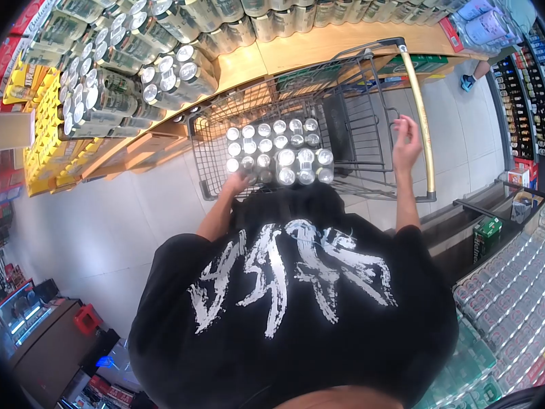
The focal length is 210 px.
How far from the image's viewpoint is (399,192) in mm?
434

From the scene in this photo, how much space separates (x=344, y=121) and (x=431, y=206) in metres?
1.226

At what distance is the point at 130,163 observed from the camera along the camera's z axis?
3.318 ft

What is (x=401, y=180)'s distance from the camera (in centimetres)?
42.3

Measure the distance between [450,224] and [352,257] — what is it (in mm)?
1457

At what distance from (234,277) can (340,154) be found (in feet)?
2.157

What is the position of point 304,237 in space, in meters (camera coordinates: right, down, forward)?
(0.055, 0.056, 0.354)

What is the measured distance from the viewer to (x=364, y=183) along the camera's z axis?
1368mm

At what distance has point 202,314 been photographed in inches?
8.48

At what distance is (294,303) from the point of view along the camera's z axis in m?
0.224

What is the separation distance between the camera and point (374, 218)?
1335 millimetres

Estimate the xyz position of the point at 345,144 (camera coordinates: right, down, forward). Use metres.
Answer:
(0.273, -0.227, 0.727)

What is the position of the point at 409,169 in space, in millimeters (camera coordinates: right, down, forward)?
(322, -84, 413)

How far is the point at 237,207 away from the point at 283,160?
223 mm

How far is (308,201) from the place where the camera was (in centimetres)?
51.2

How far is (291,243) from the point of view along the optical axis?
326 millimetres

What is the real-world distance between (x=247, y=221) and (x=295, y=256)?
229 mm

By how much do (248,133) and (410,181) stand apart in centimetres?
62.6
